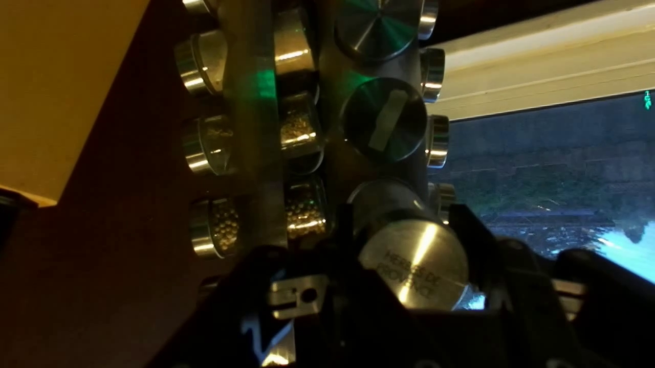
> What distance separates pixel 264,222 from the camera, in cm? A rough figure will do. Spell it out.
twenty-three centimetres
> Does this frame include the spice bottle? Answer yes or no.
yes
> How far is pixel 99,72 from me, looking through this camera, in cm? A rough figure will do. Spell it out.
twenty-one centimetres
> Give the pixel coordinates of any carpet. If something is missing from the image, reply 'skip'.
skip
